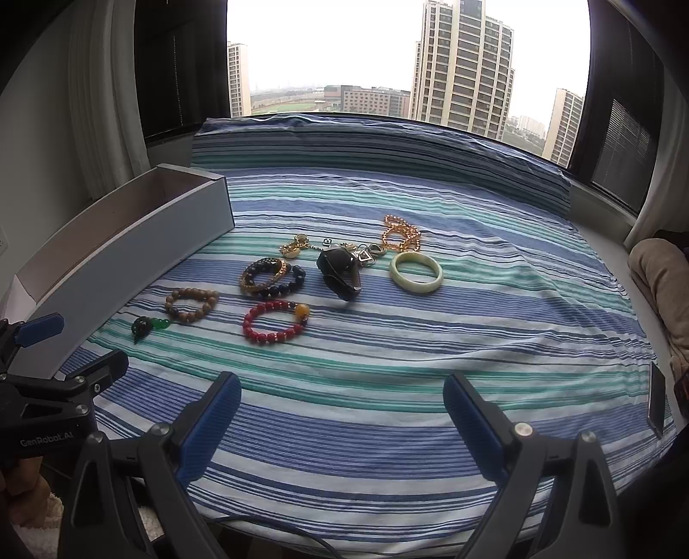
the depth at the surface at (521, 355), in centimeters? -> approximately 26.6 centimeters
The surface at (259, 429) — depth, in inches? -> approximately 8.4 inches
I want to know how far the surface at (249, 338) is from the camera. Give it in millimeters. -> approximately 283 millimeters
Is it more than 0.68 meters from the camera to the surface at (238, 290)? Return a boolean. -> false
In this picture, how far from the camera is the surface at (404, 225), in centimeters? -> approximately 43.4 centimeters
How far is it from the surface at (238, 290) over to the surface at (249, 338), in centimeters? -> approximately 8.4 centimeters
